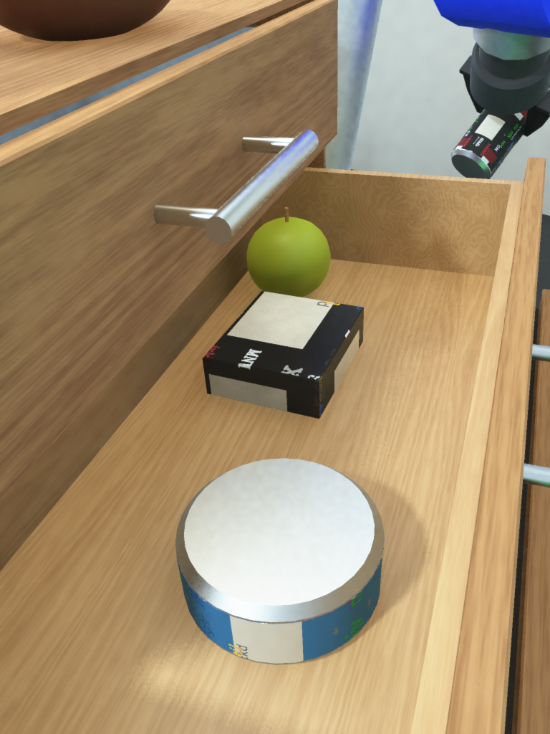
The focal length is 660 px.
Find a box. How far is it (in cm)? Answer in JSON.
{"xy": [285, 353], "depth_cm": 38.5}
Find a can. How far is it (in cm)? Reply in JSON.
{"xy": [281, 560], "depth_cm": 25.5}
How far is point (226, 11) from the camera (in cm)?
35.6
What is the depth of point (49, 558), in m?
0.305
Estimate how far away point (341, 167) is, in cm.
61.1
